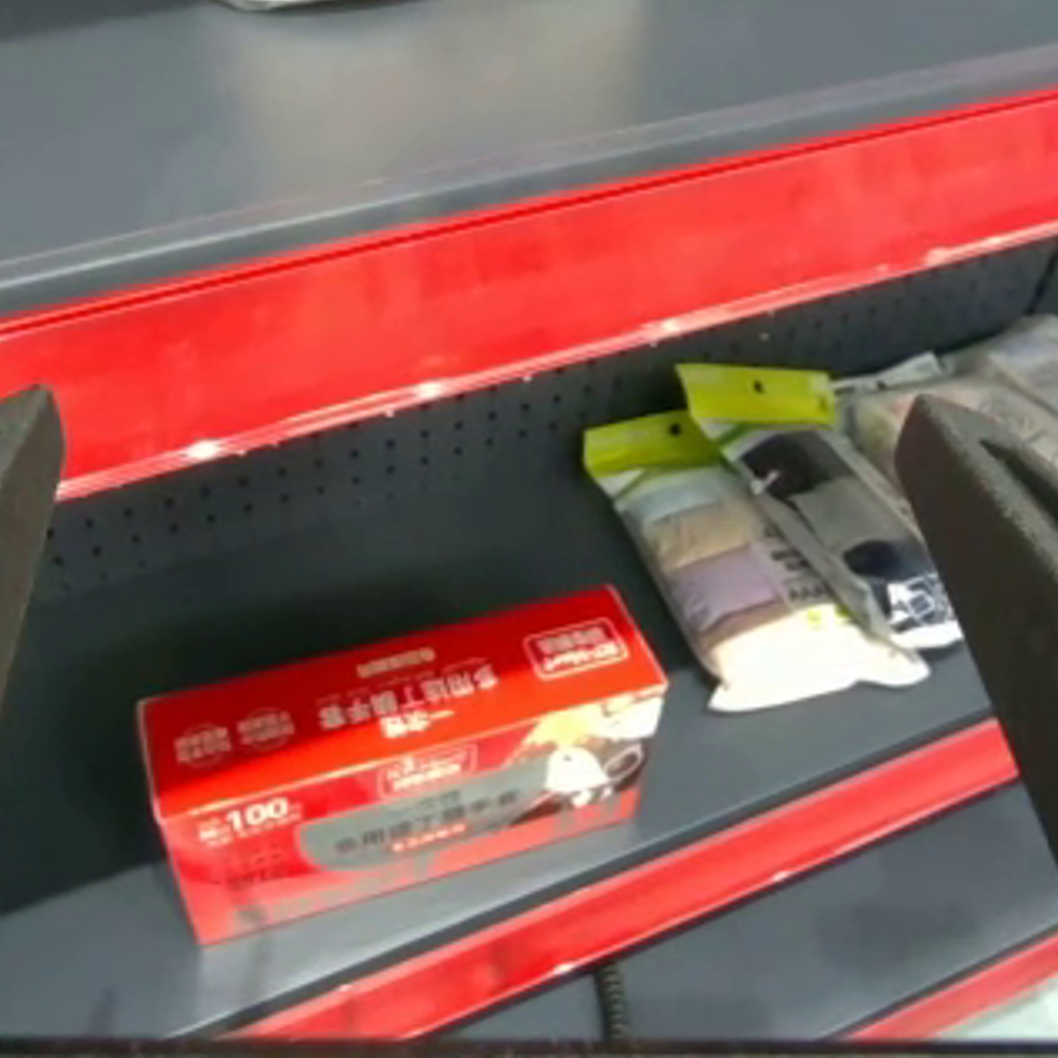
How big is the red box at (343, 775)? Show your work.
True size ≈ 24.3 cm
Opposite edges: (159, 828), (666, 683)
Size in pixels = √((666 − 159)² + (828 − 683)²) = 527 px
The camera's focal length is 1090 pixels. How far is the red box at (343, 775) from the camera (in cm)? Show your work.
Distance = focal length × true size / size in pixels = 1090 × 24.3 / 527 = 50.3 cm
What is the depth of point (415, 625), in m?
0.72
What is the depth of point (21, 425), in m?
0.12
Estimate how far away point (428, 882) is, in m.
0.57
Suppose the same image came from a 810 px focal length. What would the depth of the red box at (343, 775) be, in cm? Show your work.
Distance = focal length × true size / size in pixels = 810 × 24.3 / 527 = 37.3 cm
